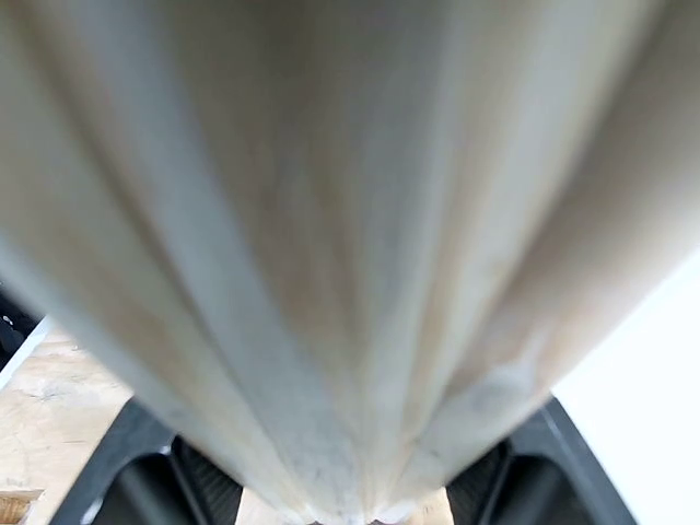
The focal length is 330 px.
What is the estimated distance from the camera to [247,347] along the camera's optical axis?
0.180 ft

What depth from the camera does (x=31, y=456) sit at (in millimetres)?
163

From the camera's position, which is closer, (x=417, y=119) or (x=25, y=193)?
(x=417, y=119)

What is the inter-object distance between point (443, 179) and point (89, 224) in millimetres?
64

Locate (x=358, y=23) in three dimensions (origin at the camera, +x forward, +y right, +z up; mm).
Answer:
(43, 2, 34)

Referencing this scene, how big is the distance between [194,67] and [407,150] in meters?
0.04

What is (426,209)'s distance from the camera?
0.05 m

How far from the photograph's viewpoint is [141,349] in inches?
2.40

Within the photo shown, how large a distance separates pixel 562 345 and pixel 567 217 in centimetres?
3.2

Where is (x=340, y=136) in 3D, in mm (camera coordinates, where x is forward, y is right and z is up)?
(45, -1, 20)

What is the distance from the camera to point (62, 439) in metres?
0.17

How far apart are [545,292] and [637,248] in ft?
0.11

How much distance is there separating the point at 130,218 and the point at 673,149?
0.09 metres

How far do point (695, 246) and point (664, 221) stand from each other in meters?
0.04

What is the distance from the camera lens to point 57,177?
63 millimetres

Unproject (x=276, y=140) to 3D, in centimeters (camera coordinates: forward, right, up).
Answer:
(4.9, -1.0, 2.1)

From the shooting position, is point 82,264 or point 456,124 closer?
point 456,124

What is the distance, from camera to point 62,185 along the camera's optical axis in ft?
0.21

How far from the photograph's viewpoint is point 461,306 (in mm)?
54

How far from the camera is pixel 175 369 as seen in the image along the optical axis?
0.06 meters

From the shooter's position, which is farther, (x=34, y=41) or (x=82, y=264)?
(x=82, y=264)
